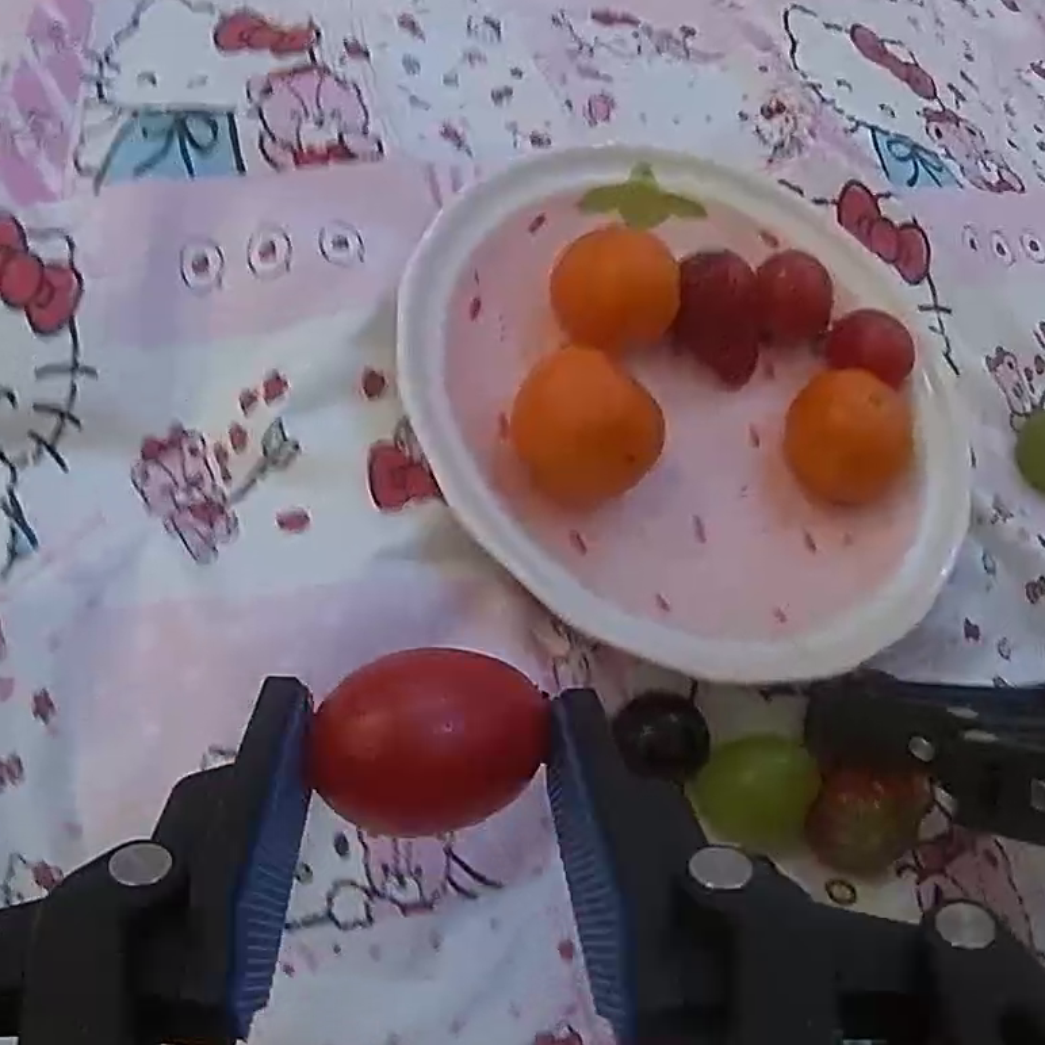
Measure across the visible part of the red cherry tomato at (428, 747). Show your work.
True span: about 2.7 cm
Edges: (428, 647), (428, 835)
Span in pixels = 835 - 647 = 188 px
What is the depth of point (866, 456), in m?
0.234
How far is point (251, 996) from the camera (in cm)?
6.8
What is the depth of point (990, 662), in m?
0.233
